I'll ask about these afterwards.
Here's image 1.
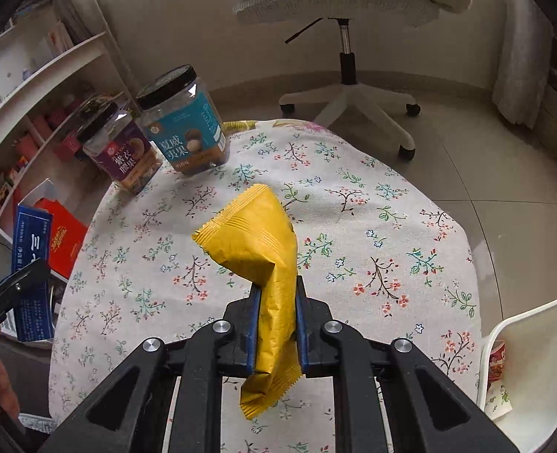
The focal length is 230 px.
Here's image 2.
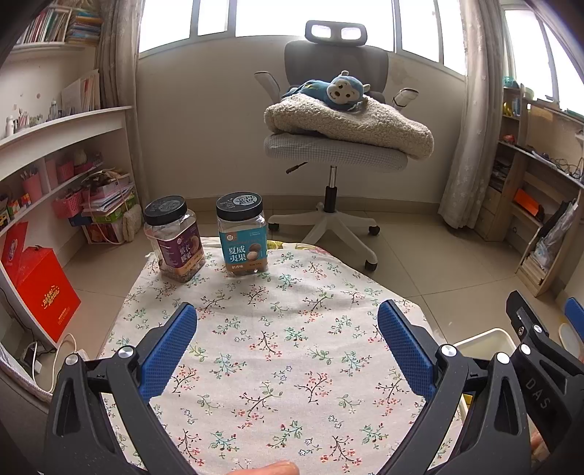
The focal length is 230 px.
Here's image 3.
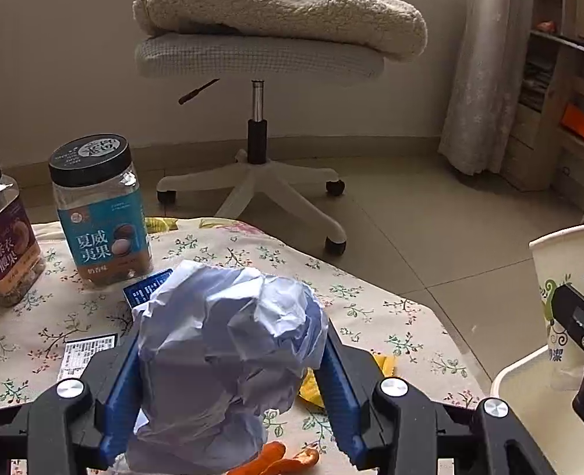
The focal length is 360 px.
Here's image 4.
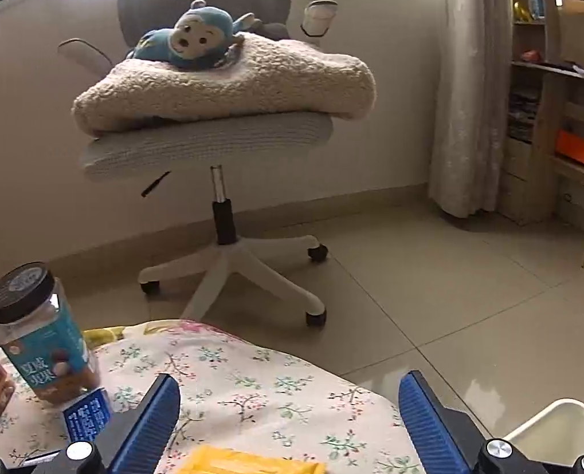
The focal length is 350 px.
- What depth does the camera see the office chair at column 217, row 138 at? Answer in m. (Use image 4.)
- 0.56m.
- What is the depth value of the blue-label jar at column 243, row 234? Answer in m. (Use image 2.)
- 0.42m.
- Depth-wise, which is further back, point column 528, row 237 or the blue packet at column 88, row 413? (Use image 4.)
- Point column 528, row 237.
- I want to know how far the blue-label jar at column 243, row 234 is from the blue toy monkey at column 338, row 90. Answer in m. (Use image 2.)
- 0.54m.
